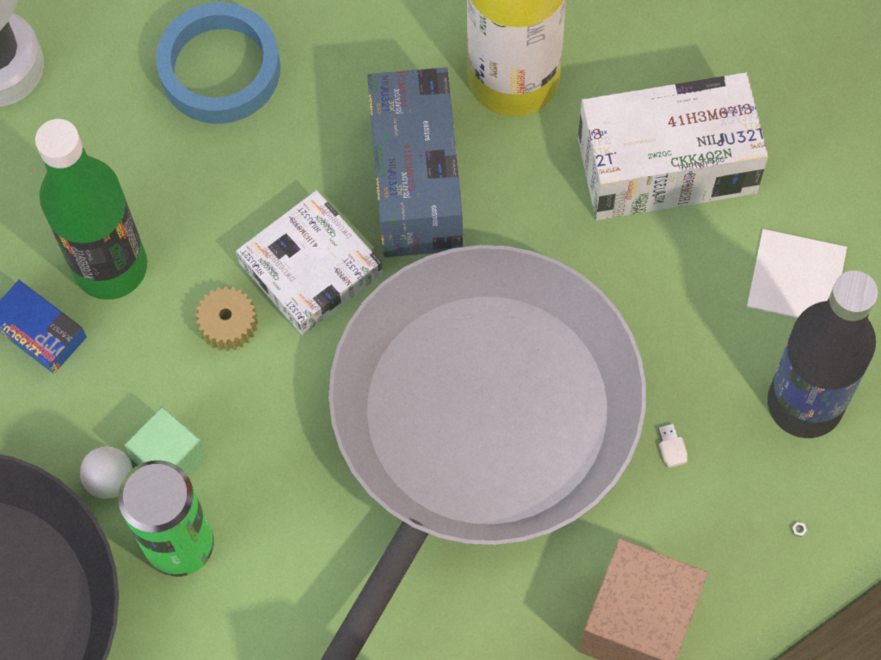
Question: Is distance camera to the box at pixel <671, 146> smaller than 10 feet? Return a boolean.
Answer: True

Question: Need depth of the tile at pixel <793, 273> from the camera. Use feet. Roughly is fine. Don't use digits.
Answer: Six feet

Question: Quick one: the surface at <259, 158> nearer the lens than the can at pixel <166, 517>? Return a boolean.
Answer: False

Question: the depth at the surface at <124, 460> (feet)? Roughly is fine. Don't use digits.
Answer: Five feet

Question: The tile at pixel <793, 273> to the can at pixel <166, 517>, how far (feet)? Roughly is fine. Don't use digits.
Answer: Two feet

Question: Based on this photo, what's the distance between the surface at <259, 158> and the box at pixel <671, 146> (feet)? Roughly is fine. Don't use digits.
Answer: One foot

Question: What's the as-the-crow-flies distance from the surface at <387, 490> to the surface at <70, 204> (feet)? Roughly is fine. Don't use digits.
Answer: One foot

